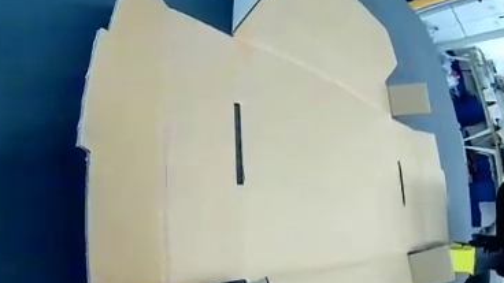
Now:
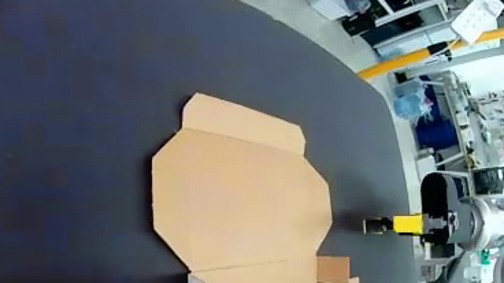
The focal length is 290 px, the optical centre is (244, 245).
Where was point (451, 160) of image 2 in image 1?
[478, 136]
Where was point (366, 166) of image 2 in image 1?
[416, 51]
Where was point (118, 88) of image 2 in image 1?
out of view
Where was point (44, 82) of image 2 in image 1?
out of view
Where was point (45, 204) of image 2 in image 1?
out of view
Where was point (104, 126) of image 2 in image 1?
out of view
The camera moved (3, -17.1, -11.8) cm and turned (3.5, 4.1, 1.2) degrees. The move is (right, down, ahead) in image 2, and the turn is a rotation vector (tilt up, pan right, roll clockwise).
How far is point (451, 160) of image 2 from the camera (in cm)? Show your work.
Match in image 1: (478, 136)
Lens distortion: too large to triangulate
Depth ≈ 328.5 cm
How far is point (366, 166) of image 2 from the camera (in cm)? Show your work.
Match in image 1: (416, 51)
Lens distortion: too large to triangulate
Depth ≈ 51.7 cm
